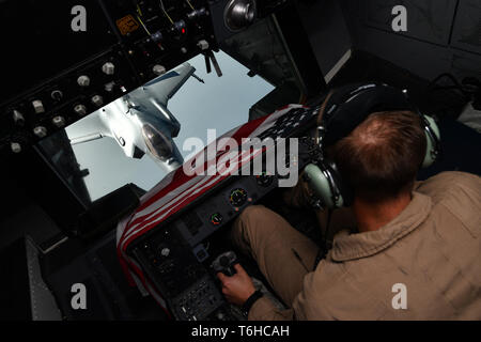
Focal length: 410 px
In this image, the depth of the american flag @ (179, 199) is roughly 99 centimeters.
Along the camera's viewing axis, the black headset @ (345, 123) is 61 centimeters out.
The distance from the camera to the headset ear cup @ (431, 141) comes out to 69 centimeters.
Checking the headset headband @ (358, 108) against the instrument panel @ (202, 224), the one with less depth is the headset headband.
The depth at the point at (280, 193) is 113 centimeters.
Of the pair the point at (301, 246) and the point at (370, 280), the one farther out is the point at (301, 246).
